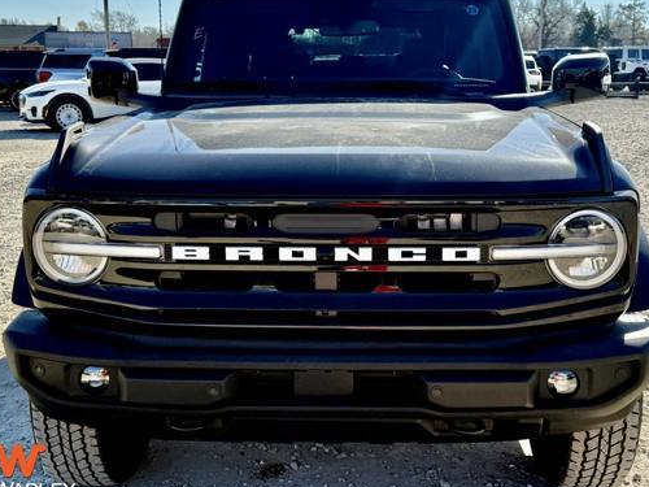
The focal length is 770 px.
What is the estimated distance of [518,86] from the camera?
359 cm

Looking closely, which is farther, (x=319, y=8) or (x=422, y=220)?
(x=319, y=8)

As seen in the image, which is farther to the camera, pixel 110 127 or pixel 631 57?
pixel 631 57

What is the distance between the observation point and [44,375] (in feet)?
7.59

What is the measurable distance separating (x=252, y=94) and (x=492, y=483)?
1.97 meters

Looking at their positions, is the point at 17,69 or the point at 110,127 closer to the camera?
the point at 110,127

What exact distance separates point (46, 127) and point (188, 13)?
14.9 metres

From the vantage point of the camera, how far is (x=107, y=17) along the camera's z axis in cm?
3759

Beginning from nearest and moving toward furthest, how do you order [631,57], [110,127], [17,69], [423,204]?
[423,204] → [110,127] → [17,69] → [631,57]

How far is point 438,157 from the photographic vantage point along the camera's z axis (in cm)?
230

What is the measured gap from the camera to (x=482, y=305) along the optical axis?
219 centimetres

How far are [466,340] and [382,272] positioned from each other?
315mm

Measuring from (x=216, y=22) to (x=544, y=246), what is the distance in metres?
2.21

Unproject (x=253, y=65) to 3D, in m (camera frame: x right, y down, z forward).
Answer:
(-0.34, -0.85, 3.64)

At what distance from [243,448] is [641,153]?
36.2 feet

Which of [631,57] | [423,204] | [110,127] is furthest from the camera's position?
[631,57]

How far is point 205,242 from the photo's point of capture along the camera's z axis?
2229 mm

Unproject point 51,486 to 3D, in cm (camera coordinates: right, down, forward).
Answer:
(-107, 95, 307)

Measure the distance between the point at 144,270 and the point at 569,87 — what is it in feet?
7.23

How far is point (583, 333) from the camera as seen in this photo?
7.35 feet

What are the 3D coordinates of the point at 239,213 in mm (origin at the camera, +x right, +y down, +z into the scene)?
(-244, -86, 2211)

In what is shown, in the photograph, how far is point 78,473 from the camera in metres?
2.86

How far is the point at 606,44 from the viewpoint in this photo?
76.9 m
